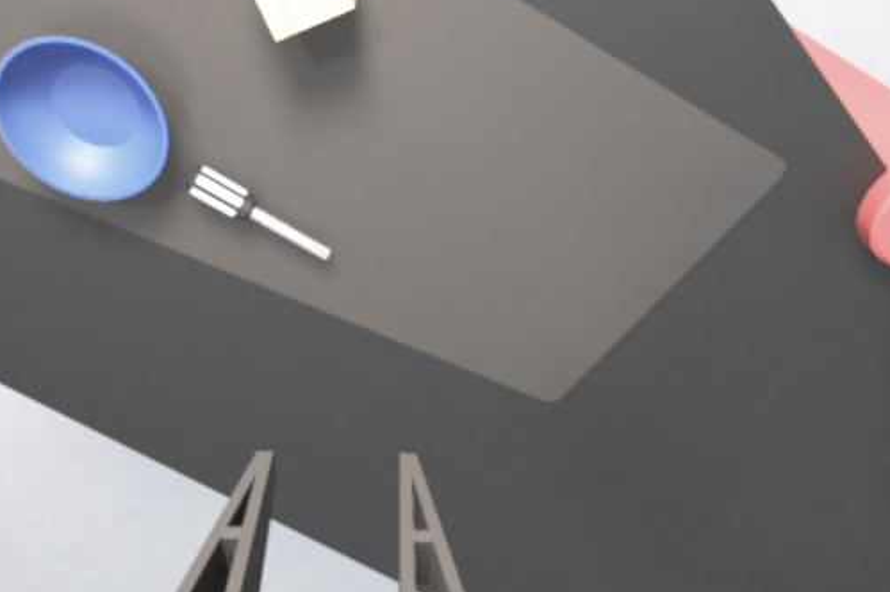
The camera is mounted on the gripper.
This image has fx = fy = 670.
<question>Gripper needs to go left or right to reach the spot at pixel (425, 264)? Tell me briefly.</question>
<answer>Right!</answer>
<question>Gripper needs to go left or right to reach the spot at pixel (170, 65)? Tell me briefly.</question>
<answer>Left!</answer>
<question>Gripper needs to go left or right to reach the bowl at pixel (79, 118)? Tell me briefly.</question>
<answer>Left!</answer>
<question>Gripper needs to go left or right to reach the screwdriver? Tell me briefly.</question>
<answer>Left!</answer>
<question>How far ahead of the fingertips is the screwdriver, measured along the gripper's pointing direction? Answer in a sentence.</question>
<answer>The screwdriver is 325 mm ahead.</answer>
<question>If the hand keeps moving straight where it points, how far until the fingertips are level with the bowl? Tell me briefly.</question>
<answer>339 mm forward.</answer>
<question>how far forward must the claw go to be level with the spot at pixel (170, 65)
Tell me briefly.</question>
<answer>343 mm from the fingertips.</answer>
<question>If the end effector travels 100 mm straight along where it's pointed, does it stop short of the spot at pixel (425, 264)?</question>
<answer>Yes.</answer>
